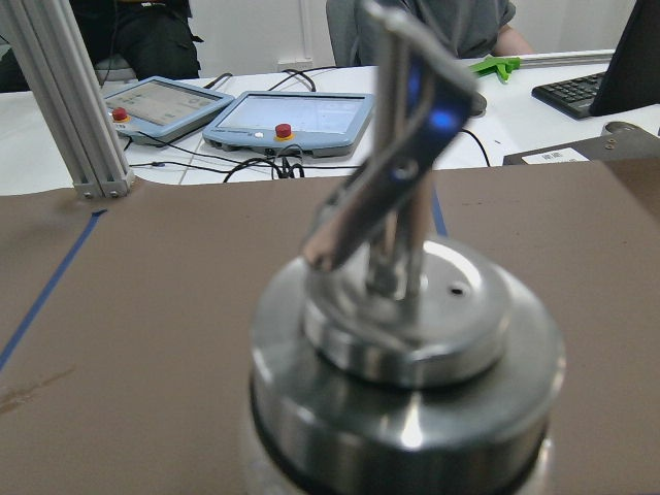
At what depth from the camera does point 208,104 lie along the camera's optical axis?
3.279ft

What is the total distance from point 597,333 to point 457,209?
19.6cm

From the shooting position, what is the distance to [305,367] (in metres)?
0.162

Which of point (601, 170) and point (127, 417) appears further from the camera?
point (601, 170)

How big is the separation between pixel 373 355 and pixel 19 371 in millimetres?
377

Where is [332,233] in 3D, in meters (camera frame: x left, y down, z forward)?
(0.000, -0.004, 0.150)

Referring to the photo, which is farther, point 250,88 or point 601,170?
point 250,88

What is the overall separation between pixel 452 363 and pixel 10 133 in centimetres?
118.0

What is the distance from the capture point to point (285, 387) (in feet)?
0.522

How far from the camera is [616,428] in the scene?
323 millimetres

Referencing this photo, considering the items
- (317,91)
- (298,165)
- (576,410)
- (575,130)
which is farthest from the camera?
(317,91)

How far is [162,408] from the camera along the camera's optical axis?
0.360 meters

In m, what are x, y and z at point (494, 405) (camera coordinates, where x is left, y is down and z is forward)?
(-0.051, 0.050, 0.149)

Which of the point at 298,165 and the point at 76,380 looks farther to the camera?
the point at 298,165

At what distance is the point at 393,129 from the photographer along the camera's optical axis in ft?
0.439

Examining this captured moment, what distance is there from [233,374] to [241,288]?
0.099 meters

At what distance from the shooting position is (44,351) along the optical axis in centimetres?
41.2

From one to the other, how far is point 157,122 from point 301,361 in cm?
89.6

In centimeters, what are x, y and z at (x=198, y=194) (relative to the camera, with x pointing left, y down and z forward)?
(16.4, -6.4, 59.1)

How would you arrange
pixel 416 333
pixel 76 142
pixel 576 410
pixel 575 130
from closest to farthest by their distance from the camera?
pixel 416 333 < pixel 576 410 < pixel 76 142 < pixel 575 130

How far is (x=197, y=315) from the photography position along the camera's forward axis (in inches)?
17.02

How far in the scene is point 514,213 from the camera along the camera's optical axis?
514 mm

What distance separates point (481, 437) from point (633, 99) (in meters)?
0.620
